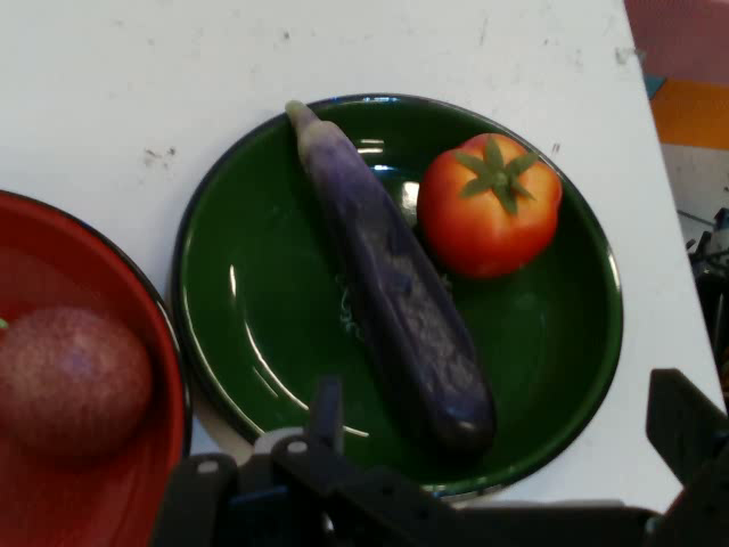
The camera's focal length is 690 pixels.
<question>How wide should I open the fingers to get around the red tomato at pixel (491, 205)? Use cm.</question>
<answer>7.3 centimetres</answer>
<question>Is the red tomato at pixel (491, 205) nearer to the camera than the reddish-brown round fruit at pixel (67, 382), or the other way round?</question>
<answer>the reddish-brown round fruit</answer>
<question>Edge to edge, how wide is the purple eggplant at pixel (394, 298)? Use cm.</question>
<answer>4.5 centimetres</answer>
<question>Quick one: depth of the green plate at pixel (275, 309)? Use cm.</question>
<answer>35.8 centimetres</answer>
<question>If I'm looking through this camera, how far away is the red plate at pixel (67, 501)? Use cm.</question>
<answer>30.2 centimetres</answer>
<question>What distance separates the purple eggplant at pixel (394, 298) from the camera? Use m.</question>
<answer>0.331 metres</answer>
